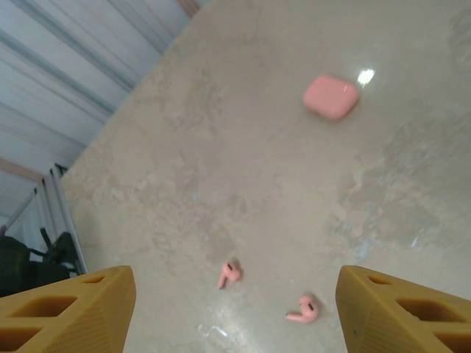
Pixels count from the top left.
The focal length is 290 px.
> Suppose a camera move to centre the pink case at (329, 95) is too large. Which side of centre will the pink case at (329, 95) end up on, left or right?
left
> If the image centre were the origin and the x-axis pointed left, would the pink case at (329, 95)'s x value be negative or positive?
negative
> If the gripper is at the image centre, which way, left or right, must it move in the image to reach the earbud at (310, 310)?
right
> Would at least one of these be false in the camera view: 'the earbud at (310, 310) is left of the gripper', 'the gripper is right of the earbud at (310, 310)'?
yes
